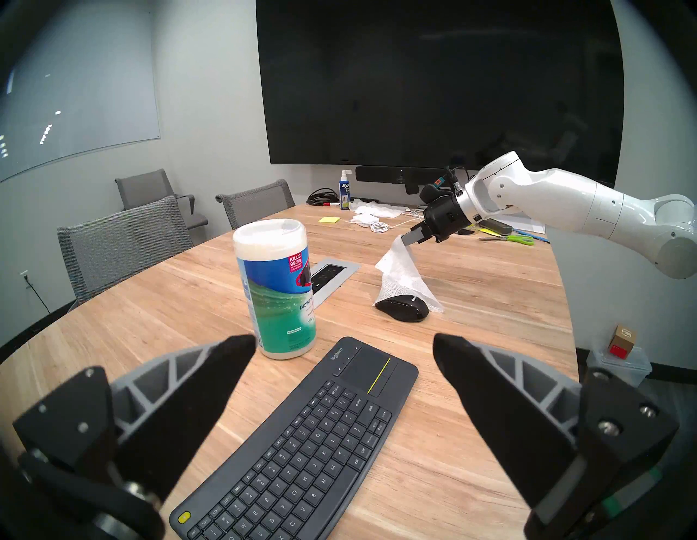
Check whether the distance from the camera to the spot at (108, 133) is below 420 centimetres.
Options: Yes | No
Yes
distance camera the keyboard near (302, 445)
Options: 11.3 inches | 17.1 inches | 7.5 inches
11.3 inches
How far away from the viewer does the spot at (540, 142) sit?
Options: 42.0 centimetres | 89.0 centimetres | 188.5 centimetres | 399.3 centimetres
89.0 centimetres
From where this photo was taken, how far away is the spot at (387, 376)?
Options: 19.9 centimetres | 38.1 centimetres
38.1 centimetres
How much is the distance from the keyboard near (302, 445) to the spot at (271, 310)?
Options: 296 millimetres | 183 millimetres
183 millimetres
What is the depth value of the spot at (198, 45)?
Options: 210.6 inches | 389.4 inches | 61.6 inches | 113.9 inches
61.6 inches
